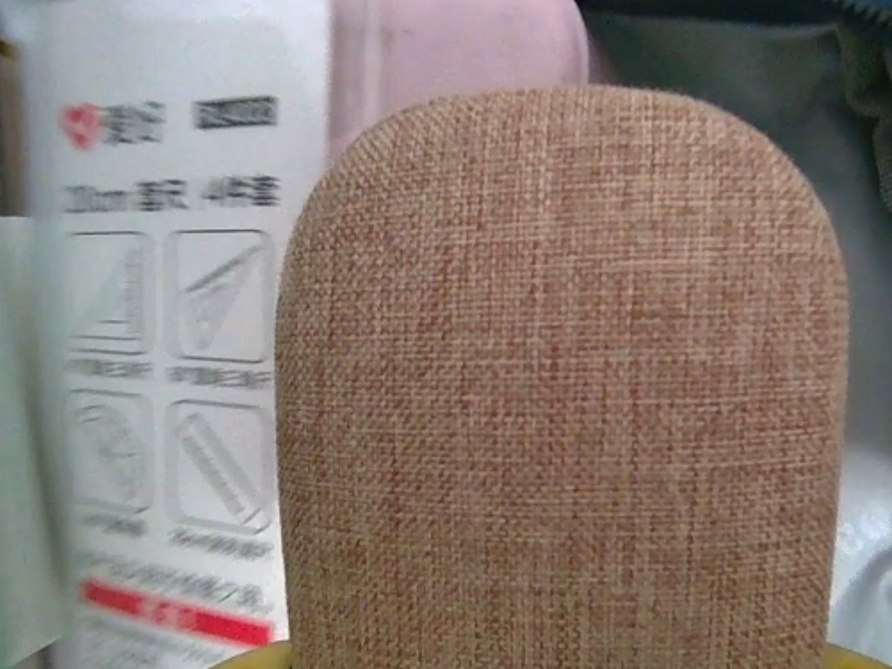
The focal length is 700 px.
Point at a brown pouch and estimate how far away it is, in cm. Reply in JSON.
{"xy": [563, 467], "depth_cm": 6.5}
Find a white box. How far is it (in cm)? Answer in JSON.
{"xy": [171, 342], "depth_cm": 13.2}
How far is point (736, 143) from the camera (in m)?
0.063
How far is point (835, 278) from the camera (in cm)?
6.5
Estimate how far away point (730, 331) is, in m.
0.063
